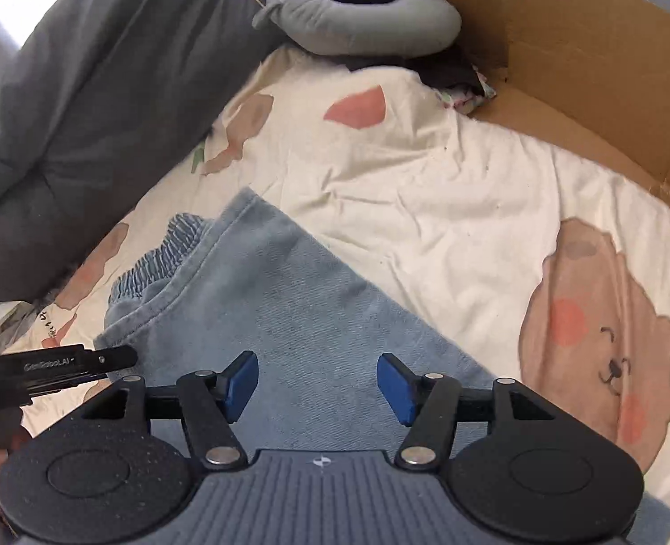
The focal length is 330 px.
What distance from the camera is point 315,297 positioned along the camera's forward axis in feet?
0.861

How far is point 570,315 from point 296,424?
228 millimetres

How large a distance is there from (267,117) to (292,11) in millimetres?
167

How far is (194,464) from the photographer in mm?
54

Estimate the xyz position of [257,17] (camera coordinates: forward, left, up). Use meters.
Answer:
(0.364, 0.106, 0.369)

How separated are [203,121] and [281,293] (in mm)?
374

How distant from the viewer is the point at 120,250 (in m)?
0.438

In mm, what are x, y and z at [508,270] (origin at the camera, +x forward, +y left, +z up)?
(250, -145, 2)

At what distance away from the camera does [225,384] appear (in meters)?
0.094

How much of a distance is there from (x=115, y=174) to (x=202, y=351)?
15.10 inches

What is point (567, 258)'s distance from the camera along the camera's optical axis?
0.236m

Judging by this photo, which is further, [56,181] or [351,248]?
[56,181]

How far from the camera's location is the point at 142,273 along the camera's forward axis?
0.298 meters

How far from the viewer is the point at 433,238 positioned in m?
0.289

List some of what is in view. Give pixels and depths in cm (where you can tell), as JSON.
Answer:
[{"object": "grey curved pillow", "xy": [349, 17], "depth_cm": 33.8}, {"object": "jeans", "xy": [282, 299], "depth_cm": 26.8}, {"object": "open cardboard box", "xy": [572, 67]}]

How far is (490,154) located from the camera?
0.321 metres

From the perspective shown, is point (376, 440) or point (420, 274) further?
point (420, 274)
